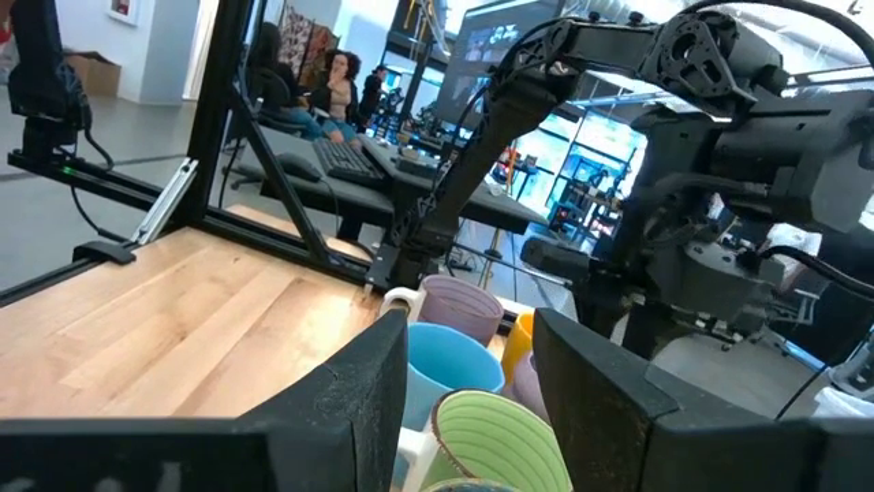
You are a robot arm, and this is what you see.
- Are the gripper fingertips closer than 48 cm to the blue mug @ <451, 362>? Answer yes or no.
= Yes.
